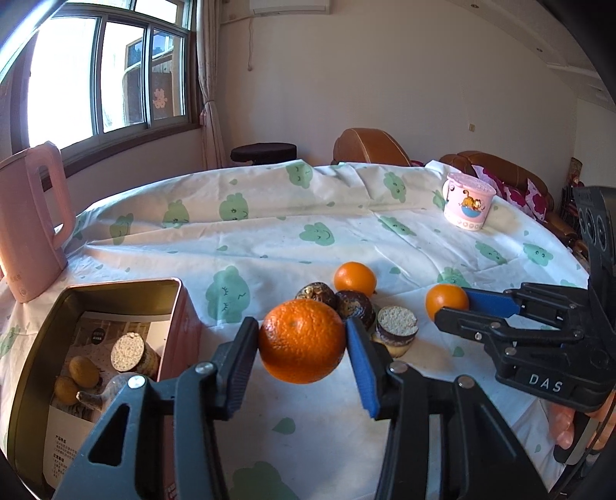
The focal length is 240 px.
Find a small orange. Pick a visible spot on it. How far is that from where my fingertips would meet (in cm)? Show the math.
Where the fingertips would meet: pixel (300, 324), depth: about 13.1 cm
Small orange: pixel (302, 339), depth: about 10.3 cm
Ahead = object depth - fingertip depth = 10.3 - 13.1 = -2.8 cm
Right of the fingertips: about 0.1 cm
Down from the fingertips: about 0.0 cm
Total distance = sqrt(ahead^2 + right^2 + down^2) = sqrt((-2.8)^2 + 0.1^2 + 0.0^2) = 2.8 cm
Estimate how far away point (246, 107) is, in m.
1.982
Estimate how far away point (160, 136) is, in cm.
131.4
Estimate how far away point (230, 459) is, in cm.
9.8
